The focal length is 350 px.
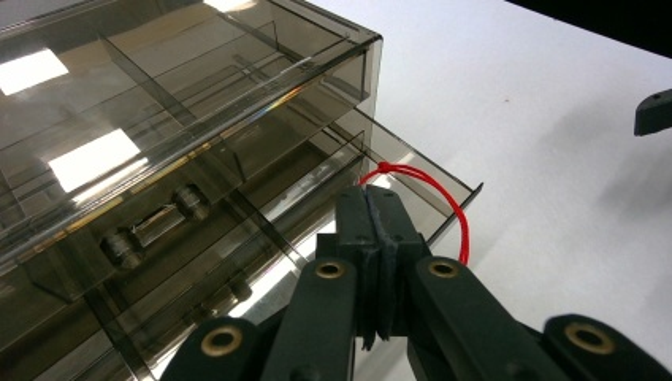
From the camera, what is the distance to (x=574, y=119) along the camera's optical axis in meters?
0.274

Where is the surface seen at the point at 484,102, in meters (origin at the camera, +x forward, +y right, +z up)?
(0.288, 0.124, 0.074)

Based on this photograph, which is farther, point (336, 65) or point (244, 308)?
point (244, 308)

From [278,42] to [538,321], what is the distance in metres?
0.205

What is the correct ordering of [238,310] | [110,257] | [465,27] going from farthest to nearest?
[465,27]
[238,310]
[110,257]

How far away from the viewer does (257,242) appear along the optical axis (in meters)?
0.175

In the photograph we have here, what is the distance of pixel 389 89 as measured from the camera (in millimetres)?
298

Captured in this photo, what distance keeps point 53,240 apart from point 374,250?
8.8 centimetres

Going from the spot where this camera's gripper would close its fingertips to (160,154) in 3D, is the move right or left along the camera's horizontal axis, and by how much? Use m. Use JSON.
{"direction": "left", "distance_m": 0.064}

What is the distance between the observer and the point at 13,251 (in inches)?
3.48

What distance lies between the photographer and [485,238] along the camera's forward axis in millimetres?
211

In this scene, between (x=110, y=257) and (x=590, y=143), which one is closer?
(x=110, y=257)

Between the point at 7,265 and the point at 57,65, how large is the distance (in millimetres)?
115

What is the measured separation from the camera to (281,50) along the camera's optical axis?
7.32 inches

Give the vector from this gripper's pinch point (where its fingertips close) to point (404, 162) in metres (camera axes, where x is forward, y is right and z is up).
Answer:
(0.062, 0.025, 0.022)

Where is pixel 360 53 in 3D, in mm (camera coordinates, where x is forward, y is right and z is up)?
(146, 10, 59)

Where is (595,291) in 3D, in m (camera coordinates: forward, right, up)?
(0.191, 0.145, -0.056)

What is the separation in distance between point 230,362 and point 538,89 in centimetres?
33.2

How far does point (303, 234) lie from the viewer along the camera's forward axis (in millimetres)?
207

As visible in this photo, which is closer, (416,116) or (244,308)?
(244,308)

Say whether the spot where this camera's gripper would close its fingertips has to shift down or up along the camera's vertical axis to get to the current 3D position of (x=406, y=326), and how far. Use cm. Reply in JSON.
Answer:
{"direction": "down", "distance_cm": 2.4}

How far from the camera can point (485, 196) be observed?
0.753 feet

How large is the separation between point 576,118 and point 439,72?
4.61 inches

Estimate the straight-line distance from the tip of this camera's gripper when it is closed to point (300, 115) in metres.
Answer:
0.054

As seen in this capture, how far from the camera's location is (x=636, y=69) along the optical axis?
31.4 centimetres

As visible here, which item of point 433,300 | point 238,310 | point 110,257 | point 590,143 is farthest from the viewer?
point 590,143
